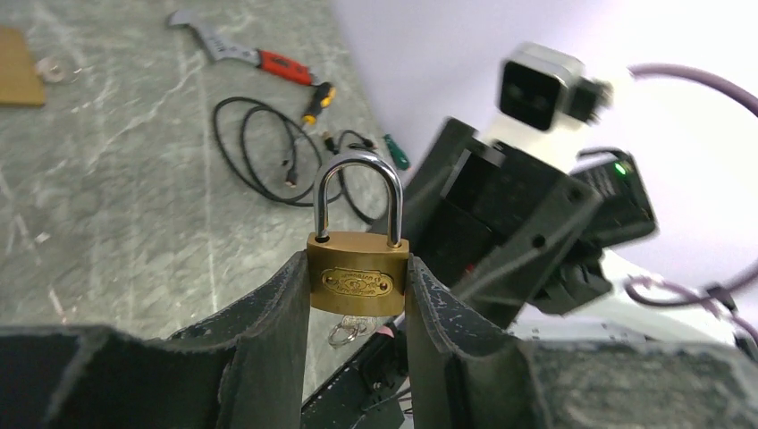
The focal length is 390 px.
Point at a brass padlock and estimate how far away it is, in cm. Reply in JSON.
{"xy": [356, 259], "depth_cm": 13.4}
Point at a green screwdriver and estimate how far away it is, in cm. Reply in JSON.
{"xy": [401, 161], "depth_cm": 81.5}
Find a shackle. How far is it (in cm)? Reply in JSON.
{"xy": [361, 158], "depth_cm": 12.2}
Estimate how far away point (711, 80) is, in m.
0.563
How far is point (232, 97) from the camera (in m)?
0.492
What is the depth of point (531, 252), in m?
0.201
